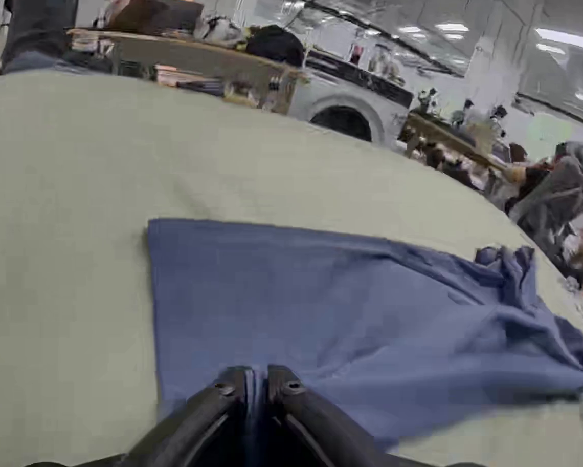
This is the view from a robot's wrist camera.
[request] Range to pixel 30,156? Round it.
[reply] The depth is 10 in.
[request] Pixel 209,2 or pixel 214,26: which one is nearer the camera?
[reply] The nearer one is pixel 214,26.
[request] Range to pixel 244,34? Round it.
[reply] It's 45 in away.
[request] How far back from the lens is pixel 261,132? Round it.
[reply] Roughly 25 in from the viewpoint.
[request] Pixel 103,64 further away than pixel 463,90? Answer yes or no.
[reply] no
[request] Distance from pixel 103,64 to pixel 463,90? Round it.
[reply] Somewhere around 276 in.
